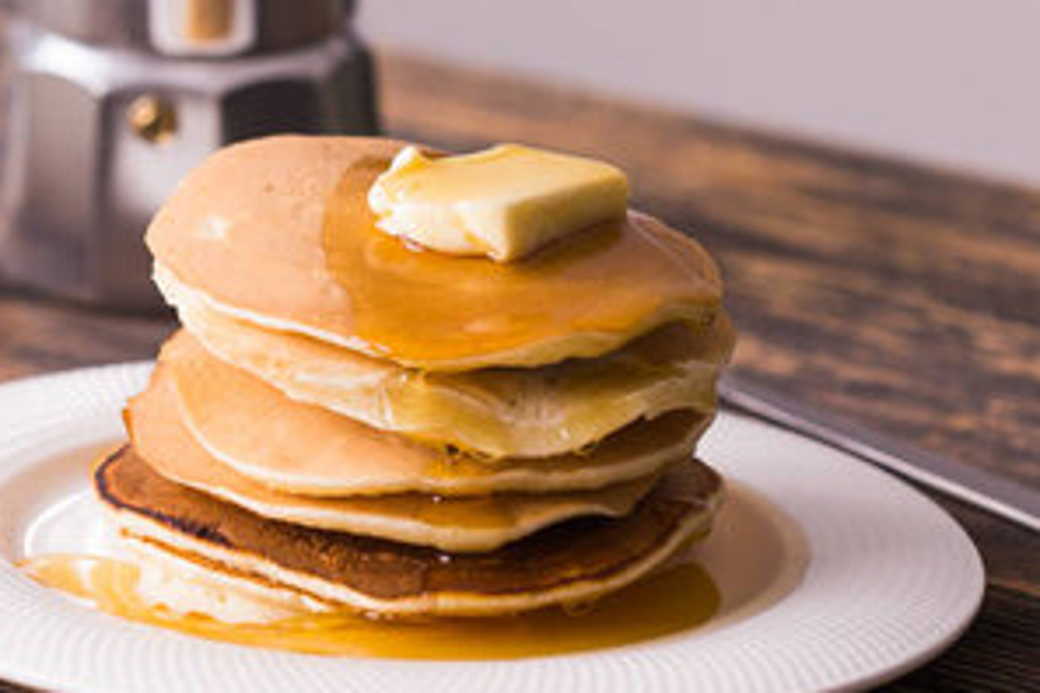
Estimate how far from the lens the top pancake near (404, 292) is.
Roughly 66.6 centimetres from the viewpoint.
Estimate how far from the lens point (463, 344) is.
Roughly 65.3 centimetres from the viewpoint.
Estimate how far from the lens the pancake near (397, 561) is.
Roughly 67.4 centimetres from the viewpoint.
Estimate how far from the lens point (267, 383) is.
Roughly 68.3 centimetres from the viewpoint.
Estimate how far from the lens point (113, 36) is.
Roughly 89.5 centimetres from the viewpoint.
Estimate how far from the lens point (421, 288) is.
Roughly 66.7 centimetres from the viewpoint.
